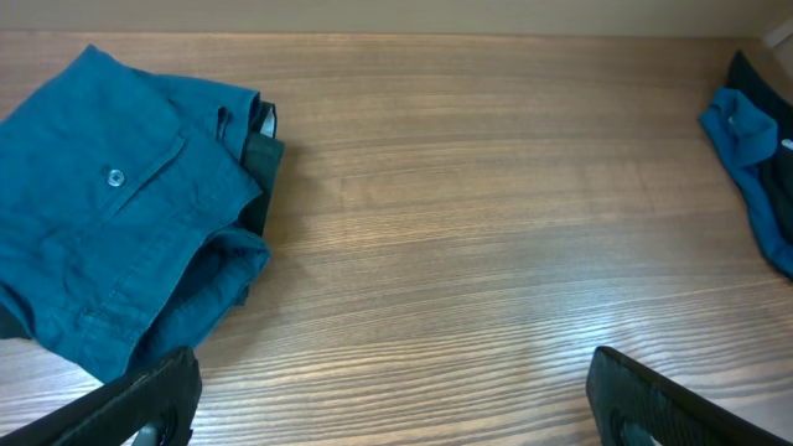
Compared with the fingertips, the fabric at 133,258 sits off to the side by 8.9 in to the left.
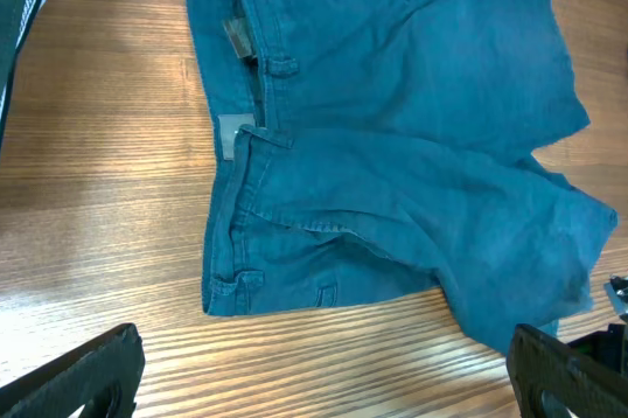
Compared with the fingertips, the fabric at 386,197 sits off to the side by 2.0 in to the right.
